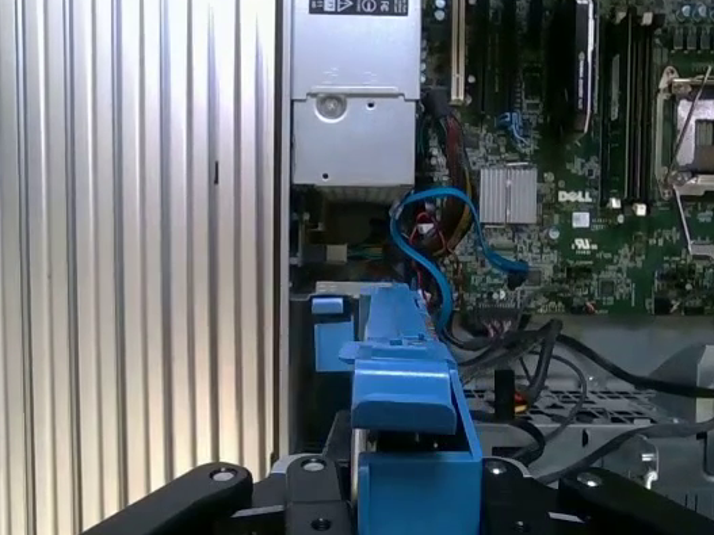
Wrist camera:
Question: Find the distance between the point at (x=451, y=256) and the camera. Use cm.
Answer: 42.0 cm

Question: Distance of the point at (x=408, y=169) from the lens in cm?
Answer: 27.5 cm

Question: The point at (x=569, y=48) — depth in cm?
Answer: 36.0 cm

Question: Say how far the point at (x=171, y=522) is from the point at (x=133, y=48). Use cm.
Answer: 43.2 cm

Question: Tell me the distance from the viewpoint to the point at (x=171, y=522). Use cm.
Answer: 9.5 cm

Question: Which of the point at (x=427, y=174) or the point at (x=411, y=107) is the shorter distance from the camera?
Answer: The point at (x=411, y=107)

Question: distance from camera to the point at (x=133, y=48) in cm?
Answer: 43.2 cm

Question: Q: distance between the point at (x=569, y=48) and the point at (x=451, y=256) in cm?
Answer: 16.6 cm

